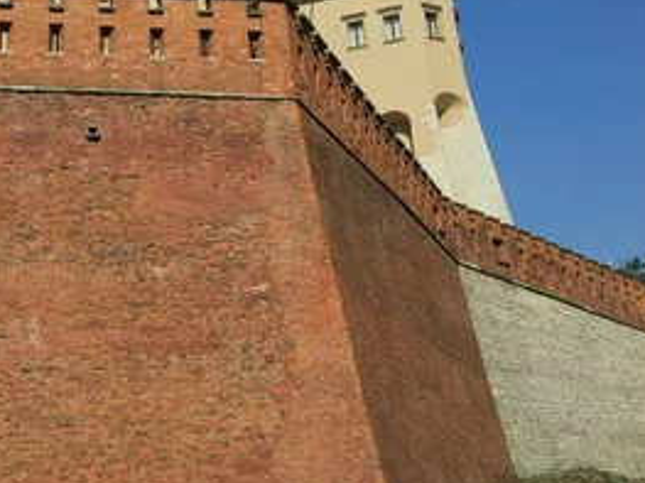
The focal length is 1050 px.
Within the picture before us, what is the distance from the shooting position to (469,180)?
120ft

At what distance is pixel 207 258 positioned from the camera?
622 inches

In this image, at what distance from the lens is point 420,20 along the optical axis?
37.5 meters

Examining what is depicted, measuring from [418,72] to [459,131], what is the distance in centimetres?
254

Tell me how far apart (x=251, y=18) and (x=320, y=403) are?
22.1 feet

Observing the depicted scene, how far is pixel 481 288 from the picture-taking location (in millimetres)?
27950

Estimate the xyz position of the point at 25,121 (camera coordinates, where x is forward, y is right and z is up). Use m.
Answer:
(15.85, -4.62, 1.86)

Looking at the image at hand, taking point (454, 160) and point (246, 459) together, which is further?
point (454, 160)

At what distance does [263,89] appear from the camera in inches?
687

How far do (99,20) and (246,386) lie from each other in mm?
6529

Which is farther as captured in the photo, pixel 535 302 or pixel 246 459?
pixel 535 302

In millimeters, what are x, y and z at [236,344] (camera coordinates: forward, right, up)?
(15319, -1257, -1485)

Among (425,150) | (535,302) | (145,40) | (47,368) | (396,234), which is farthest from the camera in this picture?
(425,150)

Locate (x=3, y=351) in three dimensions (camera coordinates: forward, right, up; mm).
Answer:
(14238, -4400, -1536)

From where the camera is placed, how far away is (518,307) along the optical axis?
29460 mm

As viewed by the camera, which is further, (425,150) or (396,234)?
(425,150)

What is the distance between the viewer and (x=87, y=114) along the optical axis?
638 inches

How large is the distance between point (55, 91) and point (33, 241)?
104 inches

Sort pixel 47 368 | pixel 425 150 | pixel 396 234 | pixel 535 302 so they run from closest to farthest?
1. pixel 47 368
2. pixel 396 234
3. pixel 535 302
4. pixel 425 150

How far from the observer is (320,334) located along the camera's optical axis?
1574cm

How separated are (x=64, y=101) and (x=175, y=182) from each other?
221 cm

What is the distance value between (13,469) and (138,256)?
11.7 ft

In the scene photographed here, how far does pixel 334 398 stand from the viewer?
15.5 meters
